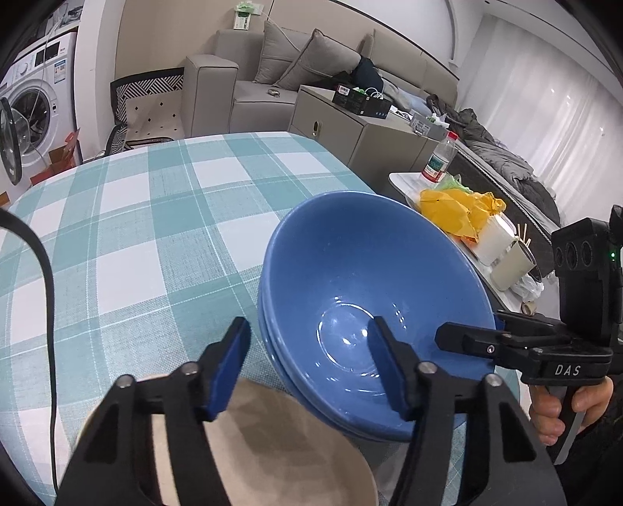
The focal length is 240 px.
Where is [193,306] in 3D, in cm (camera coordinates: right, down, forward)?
(-10.4, 4.2, 19.3)

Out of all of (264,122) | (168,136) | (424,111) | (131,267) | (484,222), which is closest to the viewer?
(131,267)

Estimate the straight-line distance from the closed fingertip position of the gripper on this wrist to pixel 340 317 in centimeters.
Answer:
7.2

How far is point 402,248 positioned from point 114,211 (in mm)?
333

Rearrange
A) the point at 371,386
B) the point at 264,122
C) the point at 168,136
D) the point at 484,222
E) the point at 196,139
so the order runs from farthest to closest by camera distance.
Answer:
1. the point at 168,136
2. the point at 264,122
3. the point at 484,222
4. the point at 196,139
5. the point at 371,386

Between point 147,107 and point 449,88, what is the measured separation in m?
3.333

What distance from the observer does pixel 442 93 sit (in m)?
2.141

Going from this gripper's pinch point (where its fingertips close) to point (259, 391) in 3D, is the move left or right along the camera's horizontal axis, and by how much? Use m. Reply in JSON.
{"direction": "left", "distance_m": 0.031}

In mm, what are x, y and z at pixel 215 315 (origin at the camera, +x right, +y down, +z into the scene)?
(-83, 49, 195)

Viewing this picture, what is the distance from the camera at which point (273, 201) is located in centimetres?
31.5

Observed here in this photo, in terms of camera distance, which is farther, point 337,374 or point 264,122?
point 264,122

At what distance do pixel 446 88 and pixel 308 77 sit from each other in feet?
7.476

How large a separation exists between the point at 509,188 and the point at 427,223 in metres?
1.516

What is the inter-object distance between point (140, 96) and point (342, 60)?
1355mm

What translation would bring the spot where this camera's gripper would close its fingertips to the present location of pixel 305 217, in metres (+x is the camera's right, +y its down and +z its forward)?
(-0.002, -0.061, 0.019)

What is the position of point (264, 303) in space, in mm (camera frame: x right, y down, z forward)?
(-19, 19, 101)

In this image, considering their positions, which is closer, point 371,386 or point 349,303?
point 371,386

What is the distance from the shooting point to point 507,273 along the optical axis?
1.530 feet

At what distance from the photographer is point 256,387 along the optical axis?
0.426 feet

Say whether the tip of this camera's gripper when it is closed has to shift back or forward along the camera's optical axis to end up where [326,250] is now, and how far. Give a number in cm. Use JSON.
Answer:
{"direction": "forward", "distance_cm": 5.0}

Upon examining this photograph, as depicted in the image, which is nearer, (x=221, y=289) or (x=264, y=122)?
(x=221, y=289)

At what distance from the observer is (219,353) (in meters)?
0.086

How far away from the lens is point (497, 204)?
57.7 centimetres

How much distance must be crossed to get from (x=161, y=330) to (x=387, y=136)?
0.784 m

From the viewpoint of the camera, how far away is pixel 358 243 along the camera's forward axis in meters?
0.192

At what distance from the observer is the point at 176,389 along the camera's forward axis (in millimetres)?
63

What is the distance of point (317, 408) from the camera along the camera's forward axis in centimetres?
8.6
